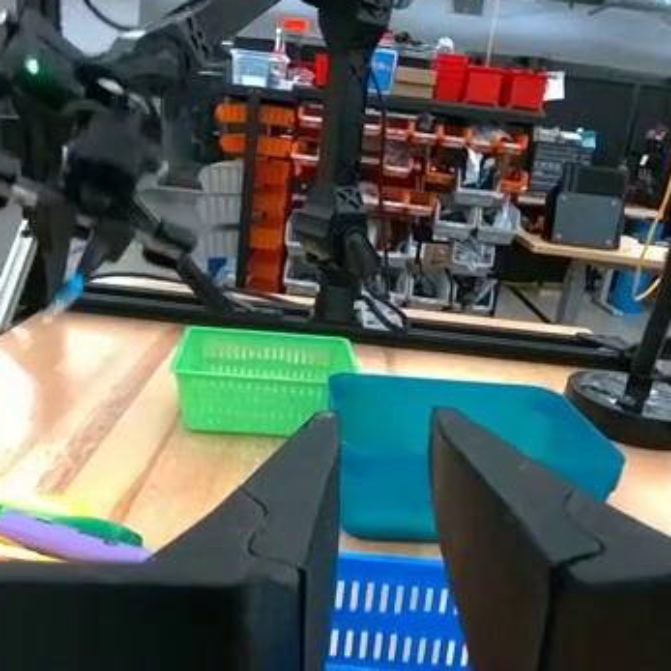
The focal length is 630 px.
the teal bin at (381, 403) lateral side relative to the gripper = right
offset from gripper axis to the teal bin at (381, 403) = right 1.5 in, down 6.9 in
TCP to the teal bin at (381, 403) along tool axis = 13.6 in
